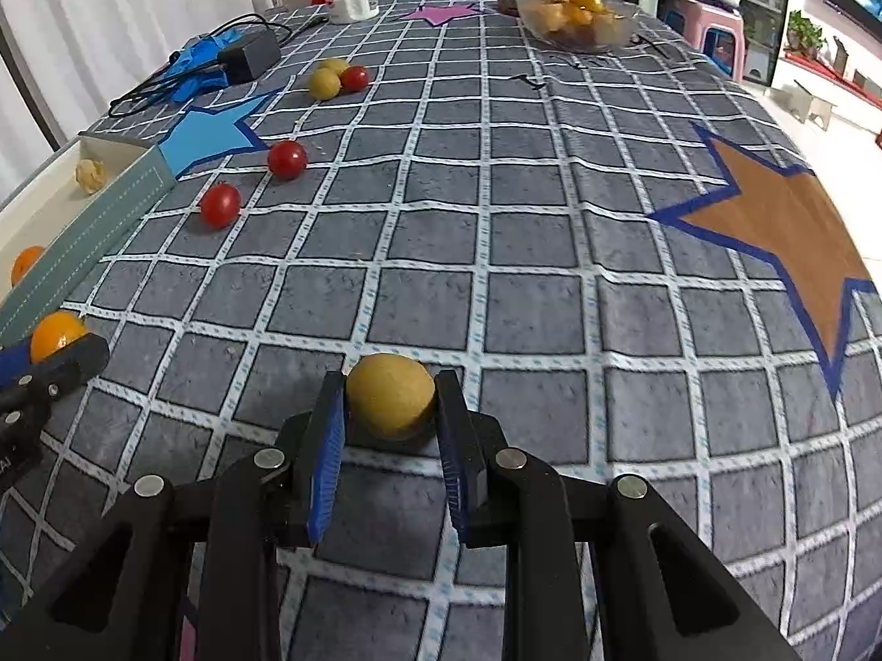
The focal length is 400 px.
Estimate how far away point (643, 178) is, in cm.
18.1
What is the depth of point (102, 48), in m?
0.632
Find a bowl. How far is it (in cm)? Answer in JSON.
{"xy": [554, 21], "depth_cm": 29.1}
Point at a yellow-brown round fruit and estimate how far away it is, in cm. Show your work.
Position in the image: (388, 387)
Endpoints: (390, 353), (390, 439)
Apparent span = 439 - 353 = 86 px
Actual span: about 2.5 cm
Depth = focal length * actual span / apparent span = 400 * 2.5 / 86 = 11.6 cm
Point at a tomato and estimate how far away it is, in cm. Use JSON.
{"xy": [218, 206], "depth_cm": 19.7}
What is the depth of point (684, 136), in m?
0.202
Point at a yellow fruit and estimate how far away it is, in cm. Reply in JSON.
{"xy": [323, 85], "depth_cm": 27.8}
